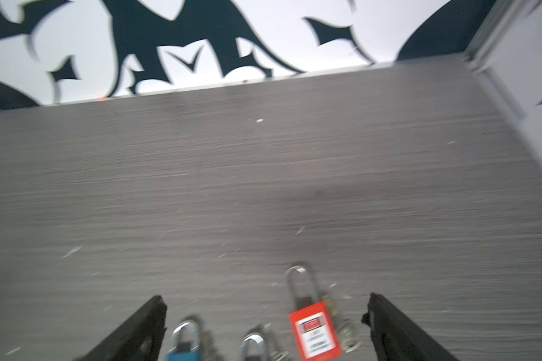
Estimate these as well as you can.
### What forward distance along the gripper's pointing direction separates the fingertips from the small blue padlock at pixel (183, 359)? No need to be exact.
That'd be 2 in.

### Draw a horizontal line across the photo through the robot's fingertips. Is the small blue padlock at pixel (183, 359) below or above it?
The small blue padlock at pixel (183, 359) appears below the robot's fingertips in the photo.

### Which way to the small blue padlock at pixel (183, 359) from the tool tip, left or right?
It's left for the small blue padlock at pixel (183, 359).

